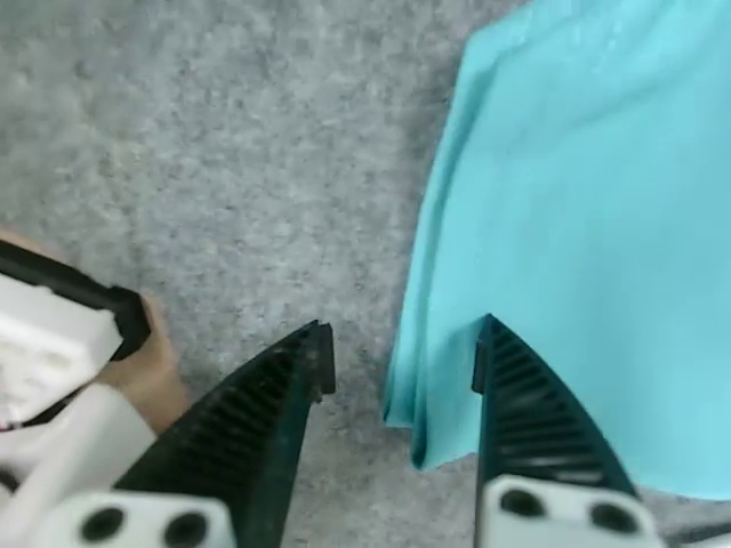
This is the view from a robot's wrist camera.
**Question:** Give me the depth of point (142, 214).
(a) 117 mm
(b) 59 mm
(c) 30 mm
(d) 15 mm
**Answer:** a

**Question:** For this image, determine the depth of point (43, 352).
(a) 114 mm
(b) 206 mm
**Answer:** a

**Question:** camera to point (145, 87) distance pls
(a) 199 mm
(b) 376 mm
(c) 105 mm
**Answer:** c

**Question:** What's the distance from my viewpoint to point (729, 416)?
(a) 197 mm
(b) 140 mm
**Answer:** b

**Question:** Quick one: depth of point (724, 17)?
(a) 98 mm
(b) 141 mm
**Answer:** a

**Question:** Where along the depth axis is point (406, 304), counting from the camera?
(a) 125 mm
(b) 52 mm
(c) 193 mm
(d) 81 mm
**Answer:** a

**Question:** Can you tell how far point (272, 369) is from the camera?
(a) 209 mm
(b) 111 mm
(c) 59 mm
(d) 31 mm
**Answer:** b

